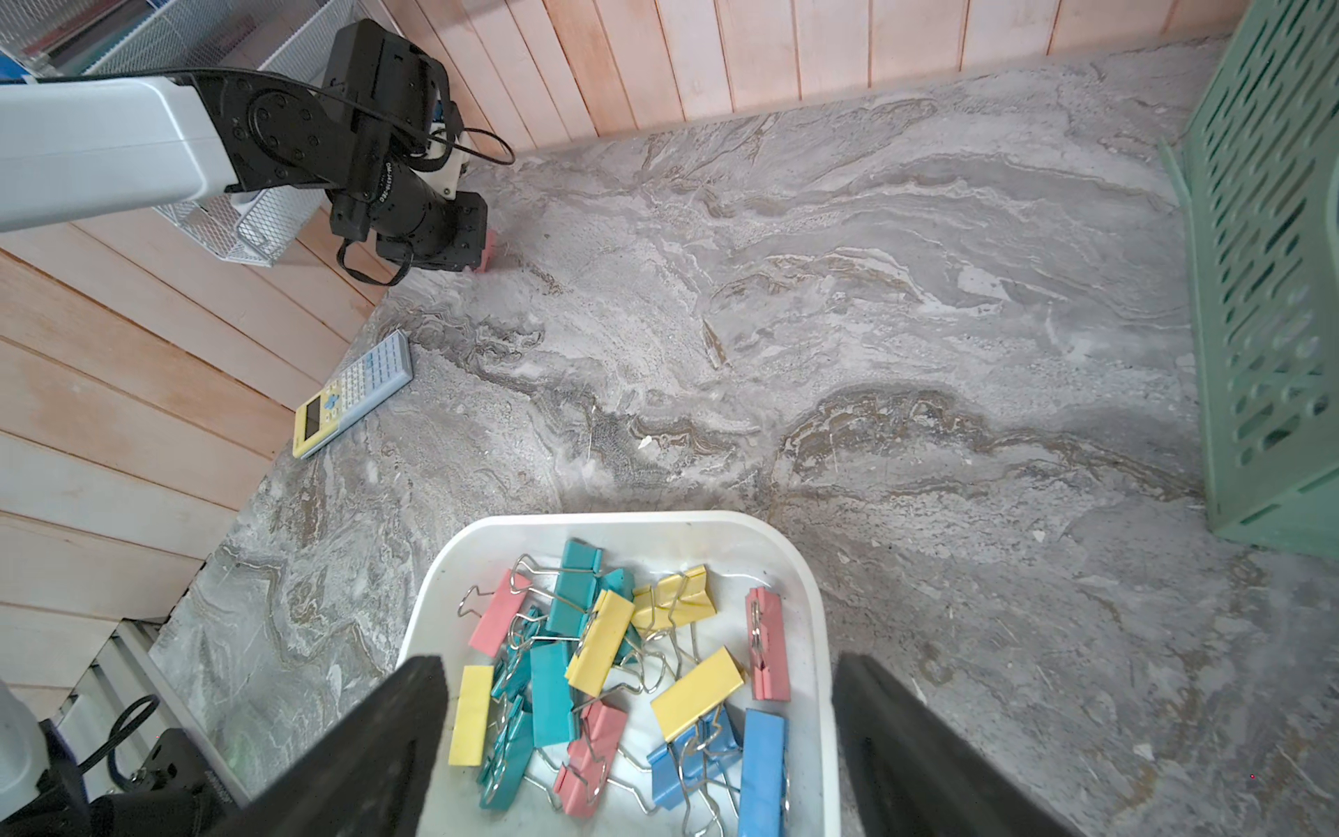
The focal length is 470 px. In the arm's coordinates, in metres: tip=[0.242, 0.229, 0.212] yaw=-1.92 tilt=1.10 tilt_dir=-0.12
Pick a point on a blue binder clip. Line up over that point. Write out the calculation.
Blue binder clip: pixel (764, 727)
Going straight down, the gripper lands at: (799, 723)
Error right in the image ≈ -0.014 m
Error up in the image ≈ -0.003 m
Image right, in the arm's axes = (cos(yaw), sin(yaw)) = (cos(-1.92), sin(-1.92)) = (-0.342, -0.940)
Image up, in the arm's axes = (-sin(yaw), cos(yaw)) = (0.940, -0.342)
Move = error right · image right + error up · image up = -0.014 · (-0.342, -0.940) + (-0.003) · (0.940, -0.342) = (0.002, 0.014) m
New position = tip + move = (0.242, 0.229) + (0.002, 0.014) = (0.244, 0.243) m
Length of the move = √(0.002² + 0.014²) = 0.014 m
Lined up already (within 0.02 m)? 0.014 < 0.02, so yes
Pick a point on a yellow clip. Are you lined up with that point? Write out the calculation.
Yellow clip: pixel (708, 684)
Going straight down, the gripper lands at: (799, 723)
Error right in the image ≈ -0.041 m
Error up in the image ≈ 0.016 m
Image right, in the arm's axes = (cos(yaw), sin(yaw)) = (cos(-1.92), sin(-1.92)) = (-0.342, -0.940)
Image up, in the arm's axes = (-sin(yaw), cos(yaw)) = (0.940, -0.342)
Move = error right · image right + error up · image up = -0.041 · (-0.342, -0.940) + 0.016 · (0.940, -0.342) = (0.029, 0.033) m
New position = tip + move = (0.242, 0.229) + (0.029, 0.033) = (0.271, 0.262) m
Length of the move = √(0.029² + 0.033²) = 0.044 m
Lined up (within 0.02 m)? 0.044 ≥ 0.02, so no
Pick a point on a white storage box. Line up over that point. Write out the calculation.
White storage box: pixel (648, 542)
Going straight down, the gripper lands at: (799, 723)
Error right in the image ≈ -0.066 m
Error up in the image ≈ 0.085 m
Image right, in the arm's axes = (cos(yaw), sin(yaw)) = (cos(-1.92), sin(-1.92)) = (-0.342, -0.940)
Image up, in the arm's axes = (-sin(yaw), cos(yaw)) = (0.940, -0.342)
Move = error right · image right + error up · image up = -0.066 · (-0.342, -0.940) + 0.085 · (0.940, -0.342) = (0.102, 0.033) m
New position = tip + move = (0.242, 0.229) + (0.102, 0.033) = (0.344, 0.262) m
Length of the move = √(0.102² + 0.033²) = 0.107 m
Lined up already (within 0.02 m)? 0.107 ≥ 0.02, so no
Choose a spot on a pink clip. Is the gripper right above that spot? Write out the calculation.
Pink clip: pixel (764, 602)
Going straight down, the gripper lands at: (799, 723)
Error right in the image ≈ -0.007 m
Error up in the image ≈ 0.054 m
Image right, in the arm's axes = (cos(yaw), sin(yaw)) = (cos(-1.92), sin(-1.92)) = (-0.342, -0.940)
Image up, in the arm's axes = (-sin(yaw), cos(yaw)) = (0.940, -0.342)
Move = error right · image right + error up · image up = -0.007 · (-0.342, -0.940) + 0.054 · (0.940, -0.342) = (0.053, -0.012) m
New position = tip + move = (0.242, 0.229) + (0.053, -0.012) = (0.295, 0.217) m
Length of the move = √(0.053² + (-0.012)²) = 0.054 m
Lined up (within 0.02 m)? 0.054 ≥ 0.02, so no
